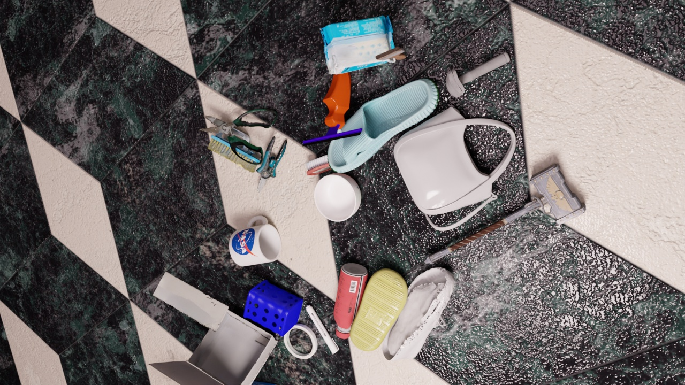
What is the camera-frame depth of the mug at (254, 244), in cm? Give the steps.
Edge pixels: (228, 243), (281, 243)
True span across the view ~ 12.8 cm
Span in pixels = 281 - 228 = 53 px
Focal length ~ 490 px
Depth = focal length * true span / span in pixels = 490 * 12.8 / 53 = 118.3 cm
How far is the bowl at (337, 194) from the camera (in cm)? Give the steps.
Edge pixels: (337, 173), (337, 222)
True span across the view ~ 10.8 cm
Span in pixels = 222 - 173 = 49 px
Depth = focal length * true span / span in pixels = 490 * 10.8 / 49 = 108.0 cm
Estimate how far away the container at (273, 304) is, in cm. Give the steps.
Edge pixels: (247, 296), (297, 321)
True span across the view ~ 14.0 cm
Span in pixels = sqrt((297 - 247)**2 + (321 - 296)**2) = 56 px
Depth = focal length * true span / span in pixels = 490 * 14.0 / 56 = 122.5 cm
